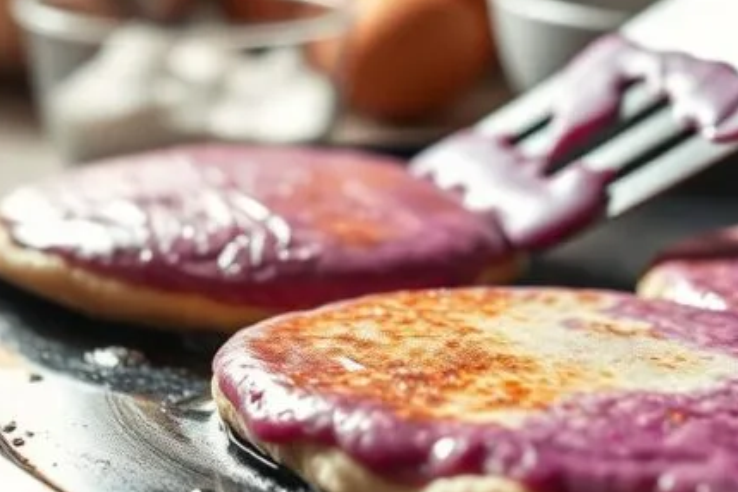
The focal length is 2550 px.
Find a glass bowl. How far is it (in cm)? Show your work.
Location: (184, 55)
Edges: (30, 62), (339, 52)
Size in pixels = √((339 - 30)² + (62 - 52)²) = 309 px
Actual size ≈ 8.1 cm
Distance = focal length · actual size / size in pixels = 2550 · 8.1 / 309 = 66.8 cm
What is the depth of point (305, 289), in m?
0.499
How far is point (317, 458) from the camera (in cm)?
42.4
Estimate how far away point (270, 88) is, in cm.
66.5
